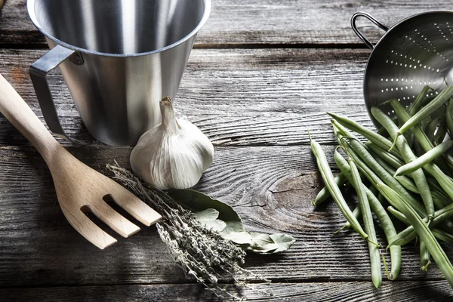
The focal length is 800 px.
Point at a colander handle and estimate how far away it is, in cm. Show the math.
Pixel: (360, 33)
Edge pixels: (355, 13), (374, 47)
Apparent size = √((374 - 355)² + (47 - 13)²) = 39 px
Physical size ≈ 3.0 cm
Distance = focal length · physical size / apparent size = 800 · 3.0 / 39 = 61.5 cm
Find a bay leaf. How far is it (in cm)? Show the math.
Pixel: (209, 203)
Edge pixels: (171, 190), (244, 229)
Apparent size = √((244 - 171)² + (229 - 190)²) = 83 px
Physical size ≈ 5.8 cm
Distance = focal length · physical size / apparent size = 800 · 5.8 / 83 = 55.9 cm
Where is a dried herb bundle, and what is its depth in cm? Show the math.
Pixel: (189, 237)
Edge pixels: (109, 164), (237, 297)
Apparent size = √((237 - 109)² + (297 - 164)²) = 185 px
Physical size ≈ 12.2 cm
Distance = focal length · physical size / apparent size = 800 · 12.2 / 185 = 52.8 cm
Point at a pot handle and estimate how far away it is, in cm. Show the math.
Pixel: (45, 89)
Edge pixels: (51, 49), (55, 134)
Apparent size = √((55 - 51)² + (134 - 49)²) = 85 px
Physical size ≈ 5.6 cm
Distance = focal length · physical size / apparent size = 800 · 5.6 / 85 = 52.7 cm
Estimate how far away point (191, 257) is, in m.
0.524
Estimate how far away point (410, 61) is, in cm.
61.9
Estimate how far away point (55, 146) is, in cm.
58.0
